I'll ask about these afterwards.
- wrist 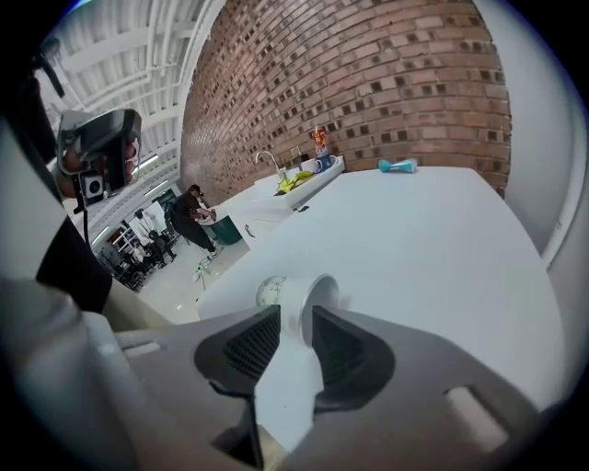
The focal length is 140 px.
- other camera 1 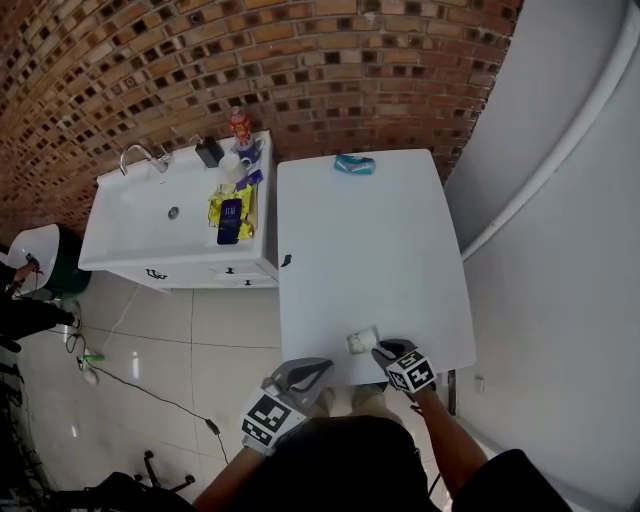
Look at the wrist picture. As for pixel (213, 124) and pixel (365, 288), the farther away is pixel (213, 124).
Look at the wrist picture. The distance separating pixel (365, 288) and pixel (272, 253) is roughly 21 centimeters.
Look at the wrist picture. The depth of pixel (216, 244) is 262 centimeters.
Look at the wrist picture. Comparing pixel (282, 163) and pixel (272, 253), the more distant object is pixel (282, 163).
